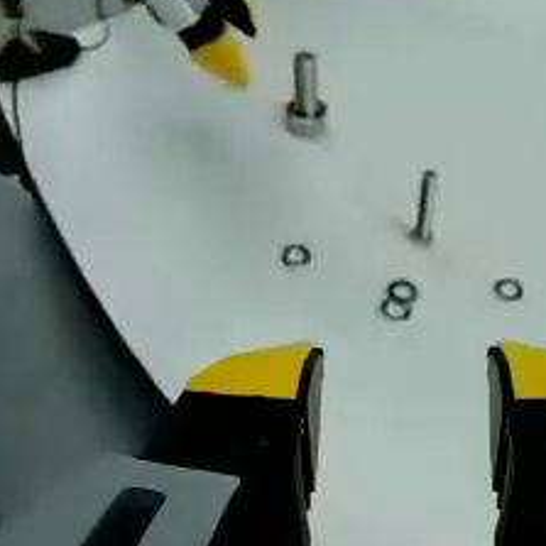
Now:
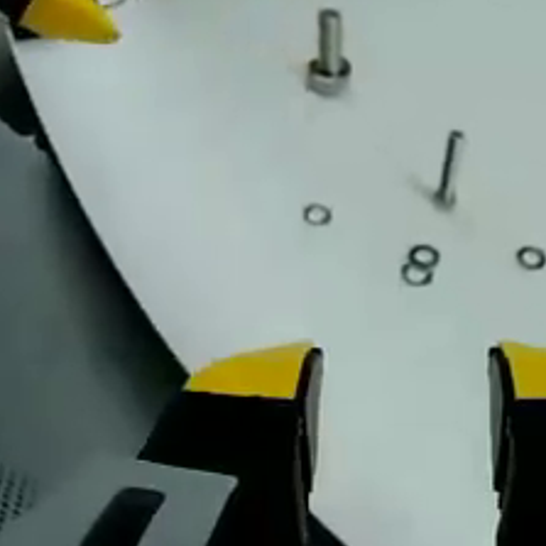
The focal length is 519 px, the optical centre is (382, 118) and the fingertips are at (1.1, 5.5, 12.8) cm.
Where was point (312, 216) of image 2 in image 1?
[291, 257]
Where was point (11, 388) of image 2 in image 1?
[1, 421]
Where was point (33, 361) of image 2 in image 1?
[22, 395]
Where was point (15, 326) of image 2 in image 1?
[5, 363]
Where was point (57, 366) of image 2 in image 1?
[46, 401]
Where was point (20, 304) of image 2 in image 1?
[9, 342]
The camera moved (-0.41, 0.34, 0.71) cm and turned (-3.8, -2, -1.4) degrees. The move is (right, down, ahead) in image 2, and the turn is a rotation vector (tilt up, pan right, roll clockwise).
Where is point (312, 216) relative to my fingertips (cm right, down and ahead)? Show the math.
In image 1: (291, 257)
Lens distortion: small
Corrected for the turn = (291, 257) rotated by (3.8, 2, 1.4) degrees = (308, 218)
Shift in x = 308 − 312 = -4 px, too small to triangulate
Estimated depth ≈ 32.4 cm
Right of the camera ≈ -4.4 cm
Down from the camera ≈ 6.3 cm
From the fingertips = (right, down, depth) − fingertips = (-4.4, 6.3, 32.4) − (1.1, 5.5, 12.8) = (-5.5, 0.8, 19.6) cm
Between the fingers? no
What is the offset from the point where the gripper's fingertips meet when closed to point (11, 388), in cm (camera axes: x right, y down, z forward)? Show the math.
In image 1: (1, 421)
Lens distortion: too large to triangulate
Estimated depth ≈ 20.0 cm
Right of the camera ≈ -20.4 cm
Down from the camera ≈ 14.8 cm
From the fingertips = (right, down, depth) − fingertips = (-20.4, 14.8, 20.0) − (1.1, 5.5, 12.8) = (-21.5, 9.3, 7.2) cm
Between the fingers? no
